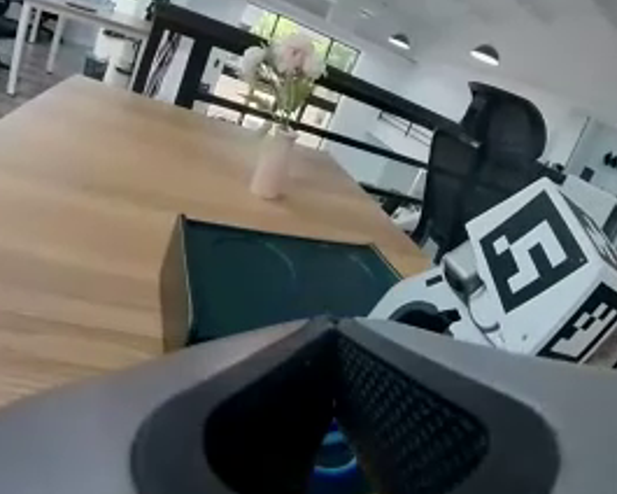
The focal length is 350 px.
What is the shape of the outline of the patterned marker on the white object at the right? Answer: The outline of the marker is square.
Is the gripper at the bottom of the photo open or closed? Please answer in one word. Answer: Closed
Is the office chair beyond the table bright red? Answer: No, it is black.
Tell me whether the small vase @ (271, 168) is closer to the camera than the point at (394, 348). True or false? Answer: False
